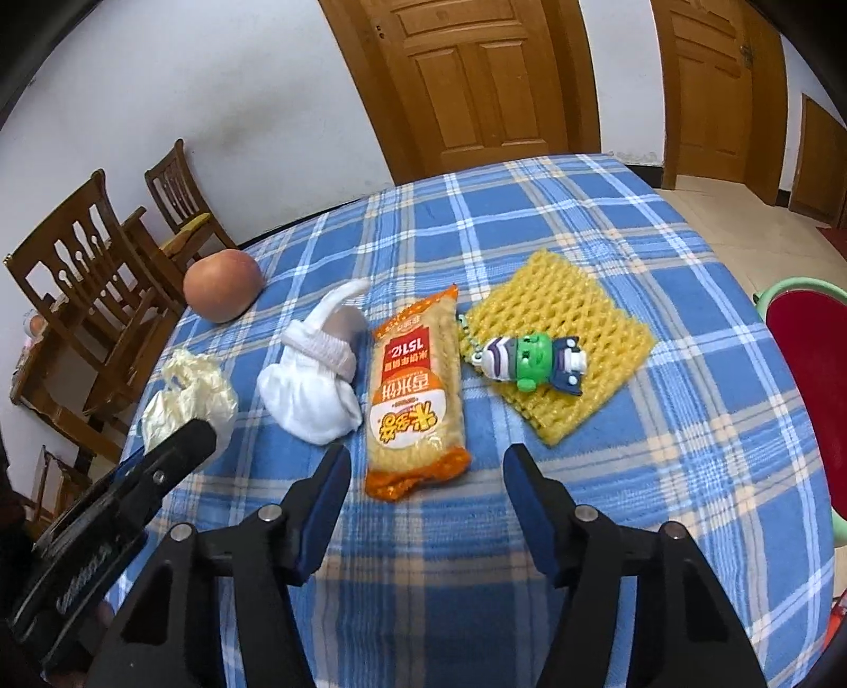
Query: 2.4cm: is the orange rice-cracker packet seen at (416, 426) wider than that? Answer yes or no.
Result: yes
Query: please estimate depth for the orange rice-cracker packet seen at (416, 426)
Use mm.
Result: approximately 127mm
